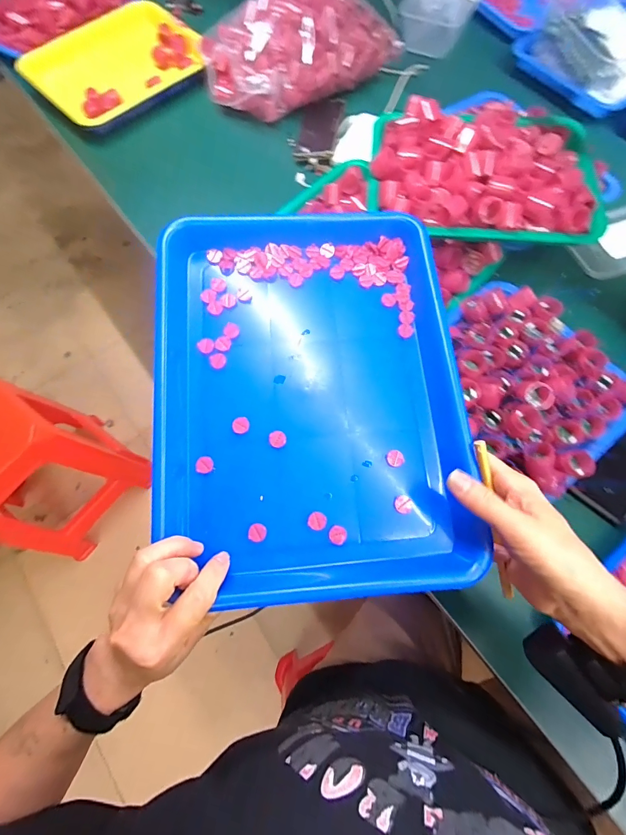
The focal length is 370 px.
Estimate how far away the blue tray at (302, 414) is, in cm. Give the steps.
Edges: (322, 214), (322, 602)
Actual size ~ 33.4 cm
Size in the image = 602 - 214 = 388 px
Depth = focal length * actual size / size in the image = 370 * 33.4 / 388 = 31.9 cm
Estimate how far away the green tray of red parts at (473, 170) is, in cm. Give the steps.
Edges: (369, 165), (598, 182)
Actual size ~ 33.6 cm
Size in the image = sqrt((598 - 369)**2 + (182 - 165)**2) = 230 px
Depth = focal length * actual size / size in the image = 370 * 33.6 / 230 = 54.1 cm
